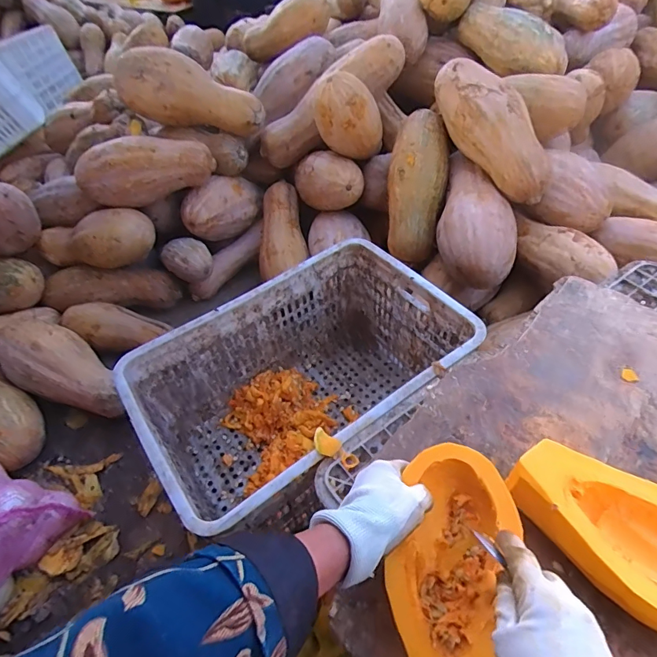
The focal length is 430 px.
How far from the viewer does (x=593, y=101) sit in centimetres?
100.3

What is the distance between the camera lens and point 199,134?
3.519 feet

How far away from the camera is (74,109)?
114.2 cm

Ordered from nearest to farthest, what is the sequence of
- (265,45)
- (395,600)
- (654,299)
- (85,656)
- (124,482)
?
1. (85,656)
2. (395,600)
3. (654,299)
4. (124,482)
5. (265,45)

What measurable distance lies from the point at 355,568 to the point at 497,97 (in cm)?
87.6

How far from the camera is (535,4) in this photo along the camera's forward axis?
1.117m

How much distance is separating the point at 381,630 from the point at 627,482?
29.2 centimetres

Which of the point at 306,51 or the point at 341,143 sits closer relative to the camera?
the point at 341,143

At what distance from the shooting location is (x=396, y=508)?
38.0cm

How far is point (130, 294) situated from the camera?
109.7 centimetres

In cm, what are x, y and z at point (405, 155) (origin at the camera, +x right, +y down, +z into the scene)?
(16.9, -38.1, 95.7)

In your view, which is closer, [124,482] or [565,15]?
[124,482]

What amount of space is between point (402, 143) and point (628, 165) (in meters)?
0.596

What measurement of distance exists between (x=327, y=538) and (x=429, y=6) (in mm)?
1174

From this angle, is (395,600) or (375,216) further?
(375,216)

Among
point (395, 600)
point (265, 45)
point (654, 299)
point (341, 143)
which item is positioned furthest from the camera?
point (265, 45)

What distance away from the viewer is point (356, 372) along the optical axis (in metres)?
0.983

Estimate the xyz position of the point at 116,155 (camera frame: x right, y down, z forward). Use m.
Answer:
(-0.447, -0.365, 0.913)

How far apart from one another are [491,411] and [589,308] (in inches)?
10.05

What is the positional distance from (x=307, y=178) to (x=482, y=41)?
0.534 metres

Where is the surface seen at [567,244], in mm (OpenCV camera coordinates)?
(472, -166, 854)

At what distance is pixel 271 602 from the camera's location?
298 millimetres

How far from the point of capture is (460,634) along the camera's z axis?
1.271ft
